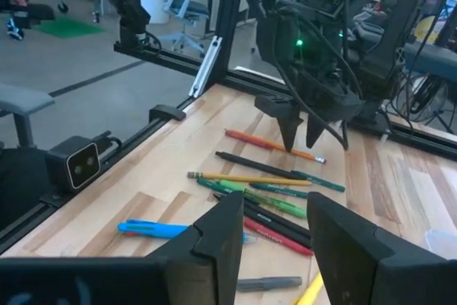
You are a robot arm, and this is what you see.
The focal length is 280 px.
Which object has the larger distance to the gripper's fingertips, the orange pencil at (258,141) or the blue pen at (137,227)? Format: JSON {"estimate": "orange pencil"}
Which way should the gripper move sideways to line up with the red crayon at (277,237), left or right? Format: JSON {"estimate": "right"}
To land on the orange pencil at (258,141), should the red crayon at (277,237) move up or down on screen? Format: JSON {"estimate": "up"}
